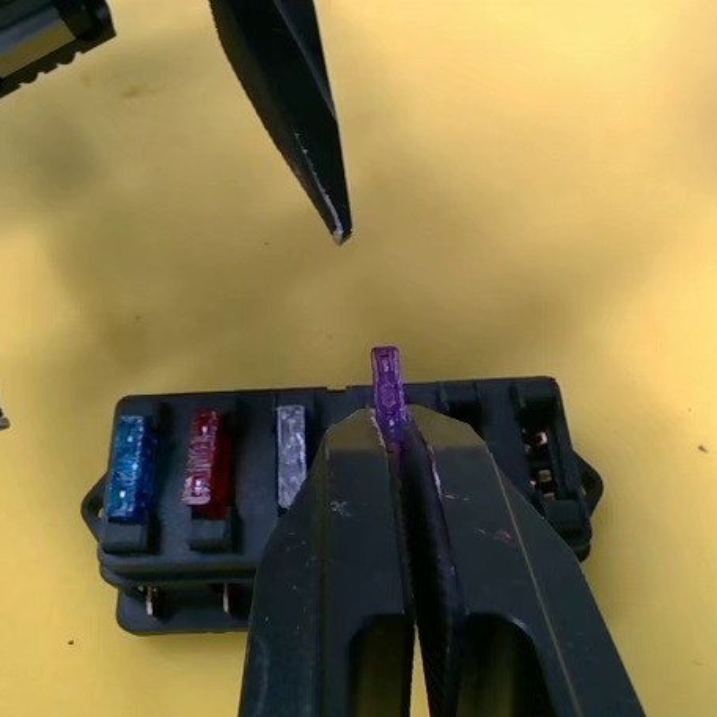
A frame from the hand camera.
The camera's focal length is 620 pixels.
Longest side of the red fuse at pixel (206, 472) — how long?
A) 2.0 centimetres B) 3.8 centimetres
A

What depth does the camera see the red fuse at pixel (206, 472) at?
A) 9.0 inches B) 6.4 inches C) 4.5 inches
C

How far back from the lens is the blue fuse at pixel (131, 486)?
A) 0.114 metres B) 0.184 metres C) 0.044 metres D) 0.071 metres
A

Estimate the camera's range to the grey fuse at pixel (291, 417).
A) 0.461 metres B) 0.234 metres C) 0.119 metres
C

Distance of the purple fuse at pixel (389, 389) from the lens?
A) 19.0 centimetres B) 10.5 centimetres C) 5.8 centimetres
B

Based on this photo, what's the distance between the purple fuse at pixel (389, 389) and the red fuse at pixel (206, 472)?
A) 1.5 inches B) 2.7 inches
A

